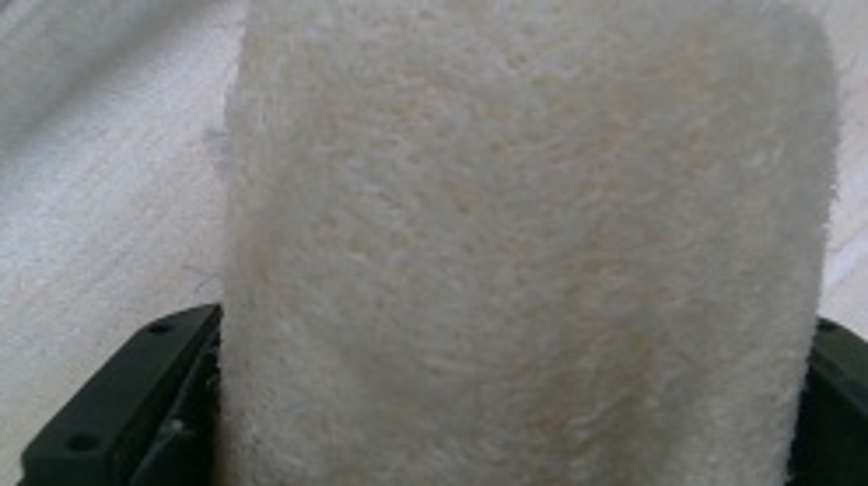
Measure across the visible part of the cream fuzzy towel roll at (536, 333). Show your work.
Physical size ~ 5.7 cm
Endpoints: (226, 321), (810, 344)
Size in pixels = sqrt((810 - 226)**2 + (344 - 321)**2) = 584 px
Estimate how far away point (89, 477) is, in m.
0.063
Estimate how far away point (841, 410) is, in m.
0.075
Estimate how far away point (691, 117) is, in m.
0.061
